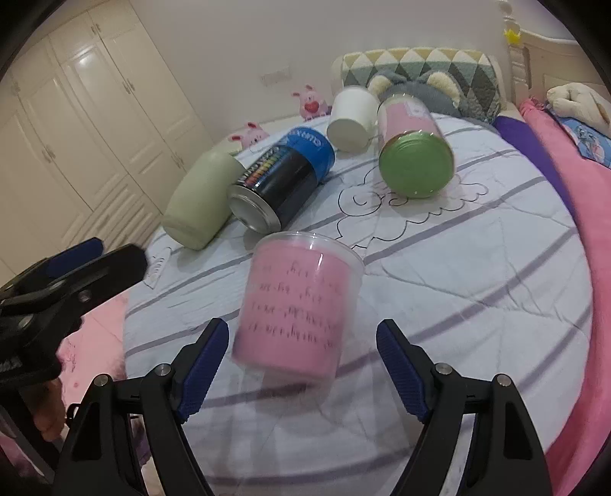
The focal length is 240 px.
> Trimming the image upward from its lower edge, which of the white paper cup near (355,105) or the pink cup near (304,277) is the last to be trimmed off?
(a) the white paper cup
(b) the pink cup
a
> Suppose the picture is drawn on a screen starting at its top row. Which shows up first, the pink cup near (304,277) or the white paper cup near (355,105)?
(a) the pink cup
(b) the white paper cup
b
